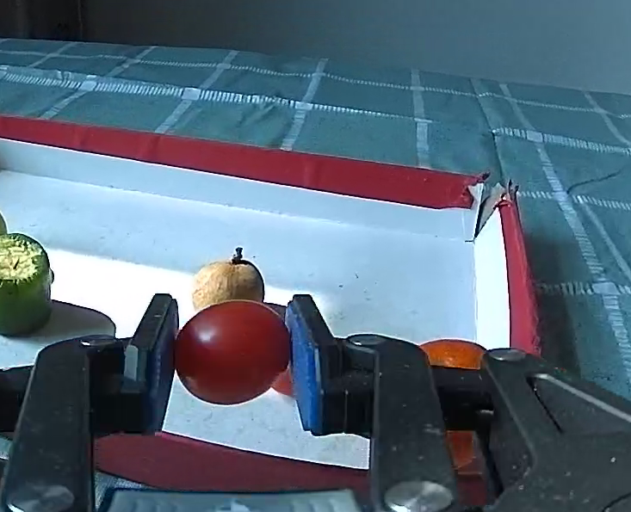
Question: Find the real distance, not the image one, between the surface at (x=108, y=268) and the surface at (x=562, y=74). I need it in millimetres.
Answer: 939 millimetres

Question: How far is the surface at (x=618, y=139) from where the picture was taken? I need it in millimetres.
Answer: 489 millimetres

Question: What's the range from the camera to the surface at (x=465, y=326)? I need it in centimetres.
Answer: 27.1 centimetres

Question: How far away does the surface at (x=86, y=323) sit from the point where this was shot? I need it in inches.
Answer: 9.8 inches

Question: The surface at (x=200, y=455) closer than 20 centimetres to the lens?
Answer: yep

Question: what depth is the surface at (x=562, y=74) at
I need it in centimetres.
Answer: 100.8 centimetres

